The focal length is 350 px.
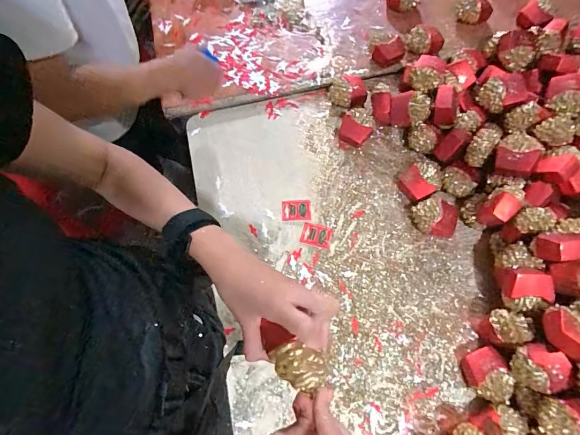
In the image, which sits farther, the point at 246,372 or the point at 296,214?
the point at 296,214

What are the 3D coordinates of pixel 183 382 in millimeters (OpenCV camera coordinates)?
(-110, 170, 364)

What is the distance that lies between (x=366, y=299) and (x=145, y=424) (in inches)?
17.65

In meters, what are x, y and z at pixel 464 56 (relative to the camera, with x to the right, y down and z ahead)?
(0.421, -0.388, 0.853)

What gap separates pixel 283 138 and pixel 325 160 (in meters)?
0.112

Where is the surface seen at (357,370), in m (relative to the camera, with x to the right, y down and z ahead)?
(0.120, 0.272, 0.630)

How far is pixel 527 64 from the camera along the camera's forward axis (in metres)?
0.783

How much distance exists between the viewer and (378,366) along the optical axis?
0.632 metres

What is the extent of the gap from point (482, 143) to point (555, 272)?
263mm

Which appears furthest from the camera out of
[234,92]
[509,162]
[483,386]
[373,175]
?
[234,92]

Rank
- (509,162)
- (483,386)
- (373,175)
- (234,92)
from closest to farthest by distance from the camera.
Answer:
(483,386), (509,162), (373,175), (234,92)

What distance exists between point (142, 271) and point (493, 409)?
578 mm

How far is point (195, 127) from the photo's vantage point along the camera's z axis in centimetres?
82.2

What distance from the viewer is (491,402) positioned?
1.908 ft

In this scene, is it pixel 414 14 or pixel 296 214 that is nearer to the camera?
pixel 296 214

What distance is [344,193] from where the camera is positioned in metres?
0.752

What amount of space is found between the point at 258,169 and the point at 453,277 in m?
0.453

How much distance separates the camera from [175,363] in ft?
1.188

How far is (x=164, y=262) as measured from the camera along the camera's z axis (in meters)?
0.387

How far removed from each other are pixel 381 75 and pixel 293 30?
26.4 cm

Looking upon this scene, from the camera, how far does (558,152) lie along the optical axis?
69.0cm

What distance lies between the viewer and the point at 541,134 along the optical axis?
0.690 meters

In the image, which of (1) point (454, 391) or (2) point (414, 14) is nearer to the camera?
(1) point (454, 391)
